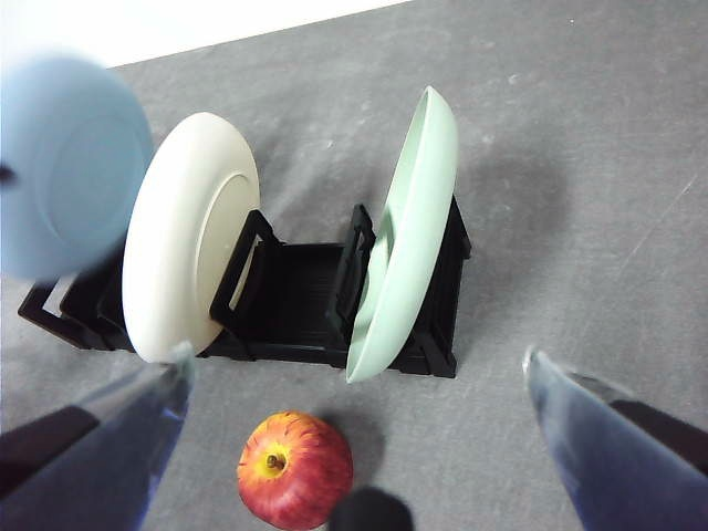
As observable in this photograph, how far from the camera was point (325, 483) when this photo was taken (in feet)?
1.002

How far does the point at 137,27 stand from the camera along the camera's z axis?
2.808 feet

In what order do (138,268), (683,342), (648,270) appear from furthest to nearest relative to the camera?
1. (648,270)
2. (683,342)
3. (138,268)

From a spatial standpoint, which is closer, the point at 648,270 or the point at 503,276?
the point at 648,270

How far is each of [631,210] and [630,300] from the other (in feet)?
0.268

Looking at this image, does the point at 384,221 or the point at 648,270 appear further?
the point at 384,221

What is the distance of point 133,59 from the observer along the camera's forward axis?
0.927 metres

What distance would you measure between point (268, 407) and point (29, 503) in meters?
0.358

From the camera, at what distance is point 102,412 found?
0.300 feet

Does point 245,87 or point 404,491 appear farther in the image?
point 245,87

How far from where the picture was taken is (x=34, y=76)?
35.6 cm

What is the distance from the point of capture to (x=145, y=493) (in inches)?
4.16

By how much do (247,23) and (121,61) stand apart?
30.3cm

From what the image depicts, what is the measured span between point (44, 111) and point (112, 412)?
353 mm

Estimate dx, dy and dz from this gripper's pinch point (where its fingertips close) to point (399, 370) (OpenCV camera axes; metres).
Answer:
(0.029, 0.058, 0.258)

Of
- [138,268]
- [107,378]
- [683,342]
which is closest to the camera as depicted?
[138,268]

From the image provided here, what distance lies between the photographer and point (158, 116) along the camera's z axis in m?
0.770

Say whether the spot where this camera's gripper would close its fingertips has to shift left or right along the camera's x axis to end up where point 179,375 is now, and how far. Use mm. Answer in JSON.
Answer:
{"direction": "left", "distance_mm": 43}

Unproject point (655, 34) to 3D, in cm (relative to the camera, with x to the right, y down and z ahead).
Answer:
(28.8, -22.6, 49.2)

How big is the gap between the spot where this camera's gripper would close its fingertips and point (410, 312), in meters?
0.135

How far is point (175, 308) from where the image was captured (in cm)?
34.1

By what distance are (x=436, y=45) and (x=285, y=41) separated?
26.2 cm

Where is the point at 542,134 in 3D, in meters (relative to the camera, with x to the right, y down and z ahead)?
(0.171, -0.123, 0.476)

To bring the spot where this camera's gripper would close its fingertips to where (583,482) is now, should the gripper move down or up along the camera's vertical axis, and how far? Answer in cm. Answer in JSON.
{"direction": "down", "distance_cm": 2.0}

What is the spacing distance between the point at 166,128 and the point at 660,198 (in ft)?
2.120

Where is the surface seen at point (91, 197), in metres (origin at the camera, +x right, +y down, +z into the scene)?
(-0.224, -0.055, 0.413)

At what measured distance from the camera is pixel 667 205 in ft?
1.279
